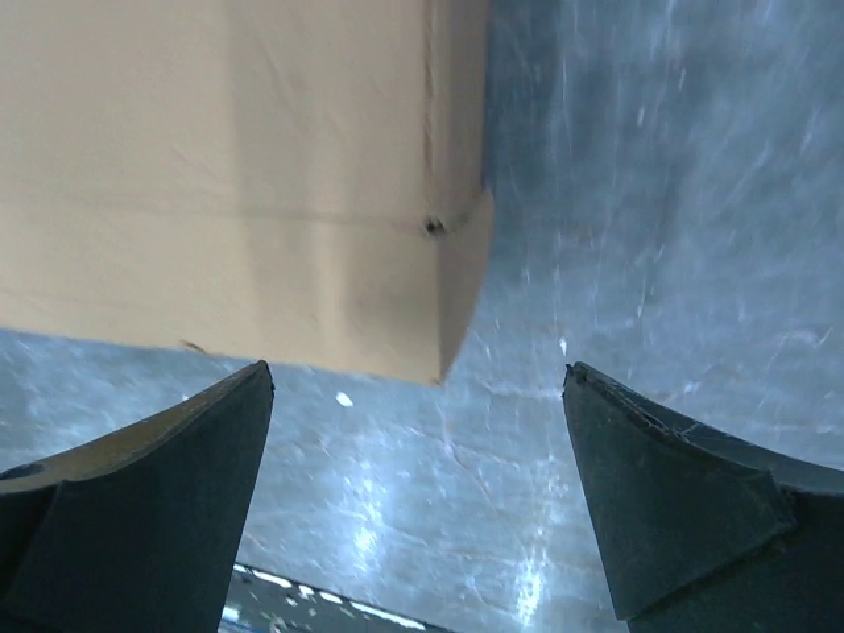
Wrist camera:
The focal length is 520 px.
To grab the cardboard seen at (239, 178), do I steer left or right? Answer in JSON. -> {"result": "left"}
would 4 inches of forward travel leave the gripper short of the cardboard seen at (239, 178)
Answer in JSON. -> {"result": false}
